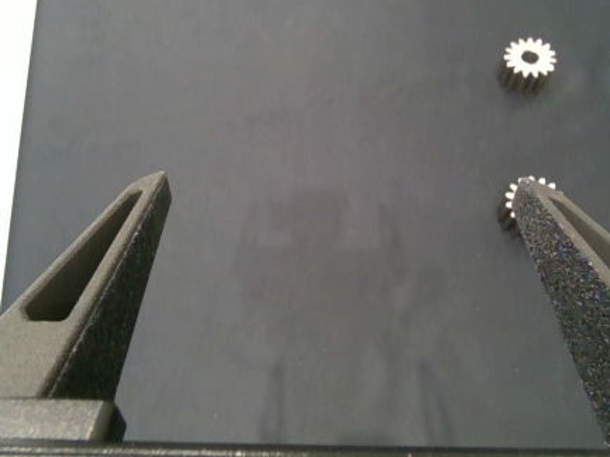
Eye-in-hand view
The true width of the gear at (527, 62) is 41 millimeters.
The depth at the gear at (527, 62) is 384 millimeters.
